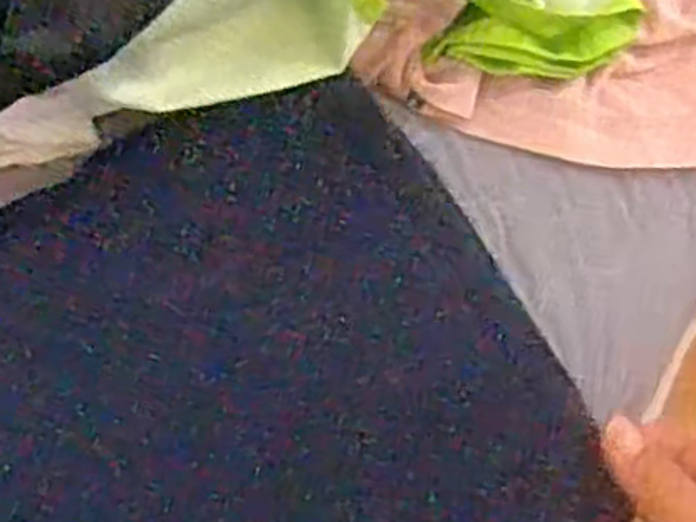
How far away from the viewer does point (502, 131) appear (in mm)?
437

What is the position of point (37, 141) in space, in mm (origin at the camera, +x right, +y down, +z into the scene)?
(-140, -54, 444)

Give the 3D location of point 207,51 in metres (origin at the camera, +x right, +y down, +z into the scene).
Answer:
(-0.057, -0.085, 0.398)

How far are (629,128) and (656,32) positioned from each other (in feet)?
0.16

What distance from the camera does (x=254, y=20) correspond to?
400 mm

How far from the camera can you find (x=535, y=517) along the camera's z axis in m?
0.39

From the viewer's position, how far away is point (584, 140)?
43.7cm

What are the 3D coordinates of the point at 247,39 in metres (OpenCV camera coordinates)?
(-0.041, -0.091, 0.401)

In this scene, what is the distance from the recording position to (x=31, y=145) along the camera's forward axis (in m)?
0.44

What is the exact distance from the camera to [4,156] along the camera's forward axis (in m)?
0.44

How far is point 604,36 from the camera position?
1.425ft

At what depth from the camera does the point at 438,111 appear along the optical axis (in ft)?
1.44

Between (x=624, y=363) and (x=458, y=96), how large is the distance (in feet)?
0.45

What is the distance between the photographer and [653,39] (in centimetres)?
45.2

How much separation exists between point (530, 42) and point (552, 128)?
0.04 meters
